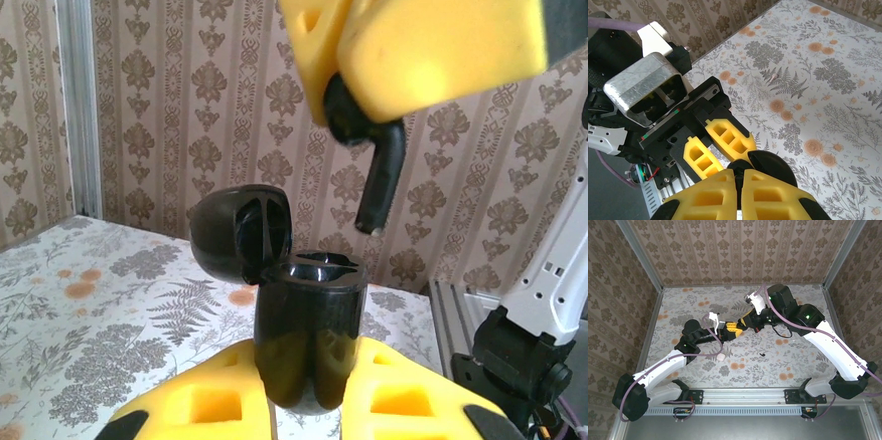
Farther one, the black stemmed earbud at (378,186) or the surface at (110,202)?
A. the surface at (110,202)
B. the black stemmed earbud at (378,186)

A

In terms of distance from the camera, by what margin does the surface at (162,183) exceed the surface at (318,29)?
A. 1.293 m
B. 0.730 m

B

Along the viewing direction, how far away is the surface at (449,77)?
A. 0.204 m
B. 0.348 m
C. 0.119 m
D. 0.070 m

D

How far off is the black stemmed earbud at (378,186) from the surface at (47,202)?
A. 0.844 m
B. 2.787 m
C. 5.063 m
D. 1.534 m

A

What's the distance from my viewpoint to the surface at (526,416)?
A. 0.213 m
B. 0.109 m
C. 0.417 m

C

For this photo, is the surface at (47,202) or the surface at (581,375) closer to the camera?
A. the surface at (581,375)
B. the surface at (47,202)

A

